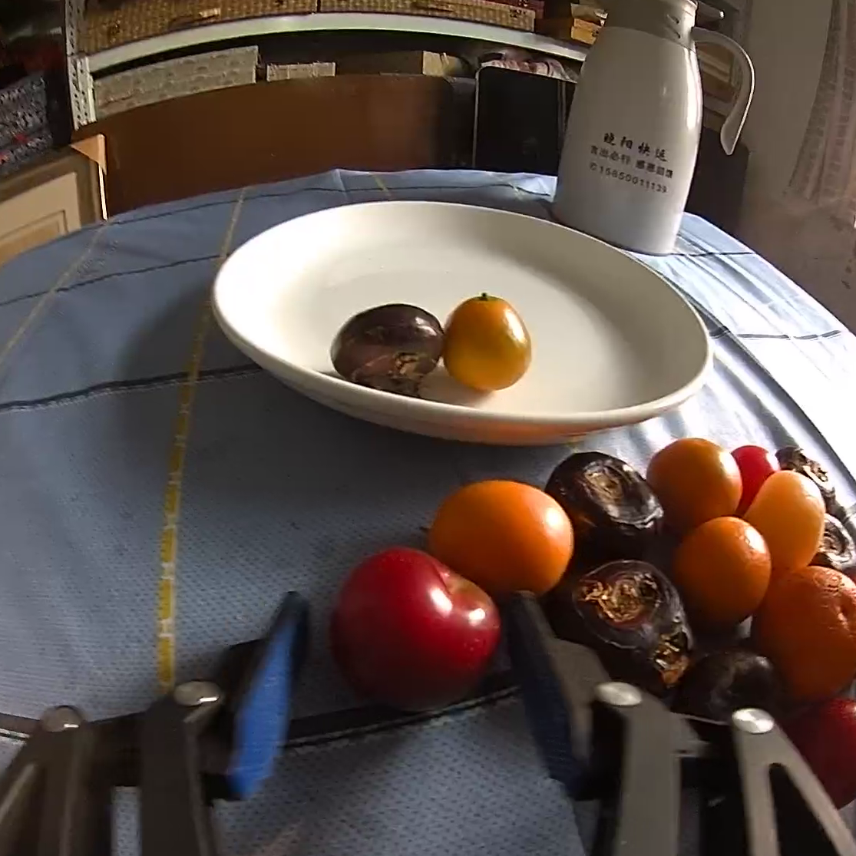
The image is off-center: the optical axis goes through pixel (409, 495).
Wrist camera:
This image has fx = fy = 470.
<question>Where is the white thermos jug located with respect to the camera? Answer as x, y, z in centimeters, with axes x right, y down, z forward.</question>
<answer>(20.9, -33.7, 28.9)</answer>
